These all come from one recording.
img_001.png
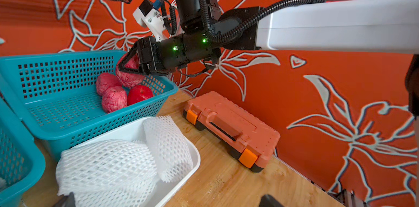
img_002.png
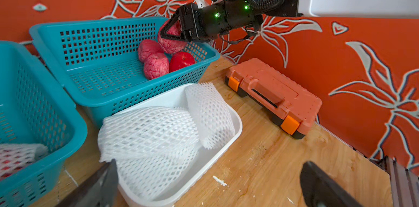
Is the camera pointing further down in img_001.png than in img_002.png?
no
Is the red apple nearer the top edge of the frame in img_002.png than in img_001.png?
yes
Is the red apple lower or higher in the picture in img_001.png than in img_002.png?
lower
